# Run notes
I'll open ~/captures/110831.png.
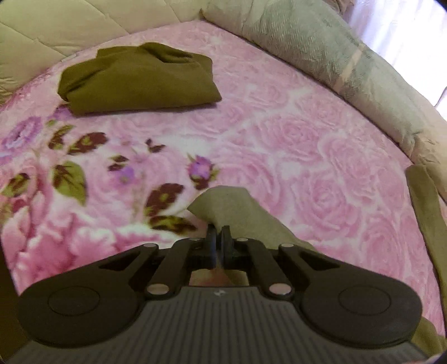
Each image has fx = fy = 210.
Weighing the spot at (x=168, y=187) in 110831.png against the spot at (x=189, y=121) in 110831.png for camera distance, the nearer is the spot at (x=168, y=187) in 110831.png.
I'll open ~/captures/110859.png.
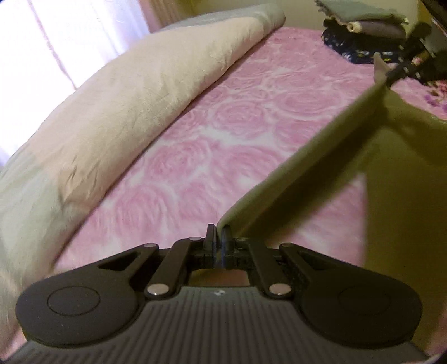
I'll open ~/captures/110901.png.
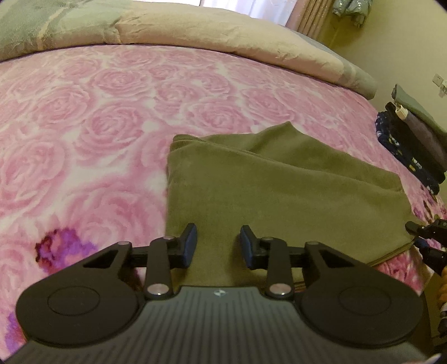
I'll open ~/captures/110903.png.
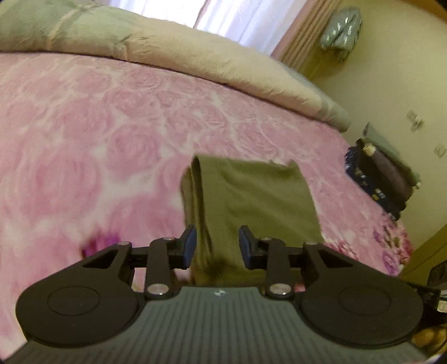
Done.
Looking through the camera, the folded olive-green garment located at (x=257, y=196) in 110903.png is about 27.1 centimetres away.
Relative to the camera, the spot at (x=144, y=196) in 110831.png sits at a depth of 22.4 centimetres.
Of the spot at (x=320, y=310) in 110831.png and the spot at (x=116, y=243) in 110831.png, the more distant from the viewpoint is the spot at (x=116, y=243) in 110831.png.
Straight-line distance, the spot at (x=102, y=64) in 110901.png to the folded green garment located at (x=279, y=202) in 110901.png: 44.9 centimetres.
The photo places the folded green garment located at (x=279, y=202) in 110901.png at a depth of 20.1 centimetres.
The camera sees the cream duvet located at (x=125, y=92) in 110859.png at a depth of 41.9 centimetres.
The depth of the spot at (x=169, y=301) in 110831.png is 5.5 centimetres.
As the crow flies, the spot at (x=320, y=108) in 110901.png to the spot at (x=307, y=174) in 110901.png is 35.0 centimetres.
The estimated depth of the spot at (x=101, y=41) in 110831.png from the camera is 44.9 centimetres.
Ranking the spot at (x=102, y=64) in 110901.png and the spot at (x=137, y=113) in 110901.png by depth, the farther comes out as the spot at (x=102, y=64) in 110901.png.
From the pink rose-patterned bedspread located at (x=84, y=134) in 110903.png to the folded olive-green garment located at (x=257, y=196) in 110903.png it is 27.4 centimetres.
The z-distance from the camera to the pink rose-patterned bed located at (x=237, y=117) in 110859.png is 40.6 centimetres.
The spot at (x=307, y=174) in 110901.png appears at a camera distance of 23.0 centimetres.
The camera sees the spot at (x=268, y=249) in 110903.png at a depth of 10.0 centimetres.
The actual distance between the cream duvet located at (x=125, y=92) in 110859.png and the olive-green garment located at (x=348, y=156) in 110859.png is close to 47.4 centimetres.
